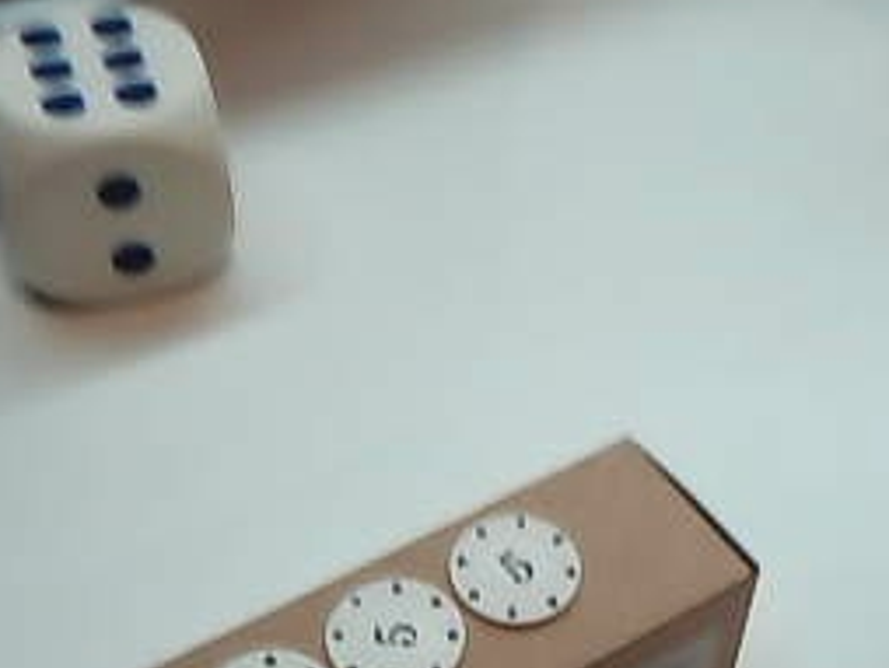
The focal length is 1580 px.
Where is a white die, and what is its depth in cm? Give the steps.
Position in the image: (103, 155)
Endpoints: (75, 11), (129, 296)
Size in the image = sqrt((129 - 75)^2 + (296 - 11)^2) = 290 px
True size ≈ 10.7 cm
Distance from the camera = focal length * true size / size in the image = 1580 * 10.7 / 290 = 58.3 cm
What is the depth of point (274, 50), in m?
0.72
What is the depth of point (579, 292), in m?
0.64
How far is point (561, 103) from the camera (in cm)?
71.5
